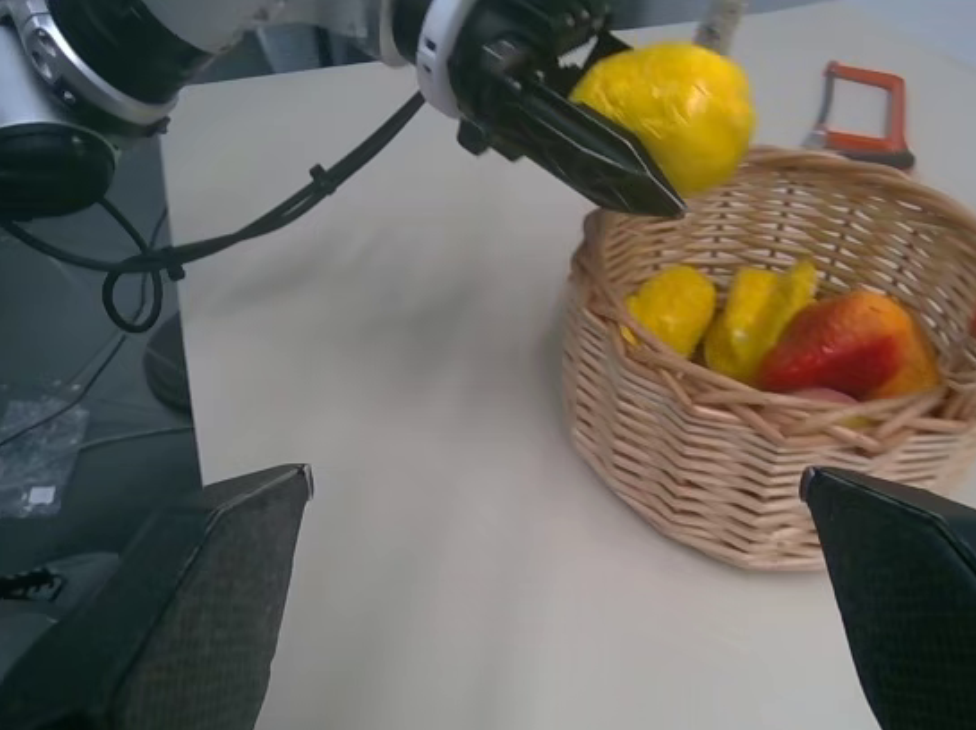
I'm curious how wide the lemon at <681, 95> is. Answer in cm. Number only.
3.6
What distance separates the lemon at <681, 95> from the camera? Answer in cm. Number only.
21.6
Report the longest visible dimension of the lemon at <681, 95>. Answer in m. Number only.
0.052
